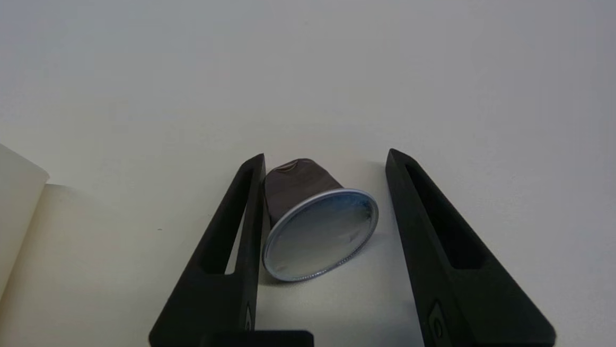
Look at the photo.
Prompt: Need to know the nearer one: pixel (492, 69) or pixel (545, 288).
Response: pixel (545, 288)

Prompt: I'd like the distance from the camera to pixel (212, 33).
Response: 15.9 centimeters

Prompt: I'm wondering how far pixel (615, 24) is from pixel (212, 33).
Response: 17.7 centimeters

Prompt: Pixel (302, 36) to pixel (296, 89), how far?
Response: 3.0 centimeters

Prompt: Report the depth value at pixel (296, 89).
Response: 14.2 centimeters

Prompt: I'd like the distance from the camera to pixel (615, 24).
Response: 15.0 centimeters

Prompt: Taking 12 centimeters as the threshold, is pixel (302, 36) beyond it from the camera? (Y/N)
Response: Y

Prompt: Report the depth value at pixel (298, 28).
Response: 15.7 centimeters

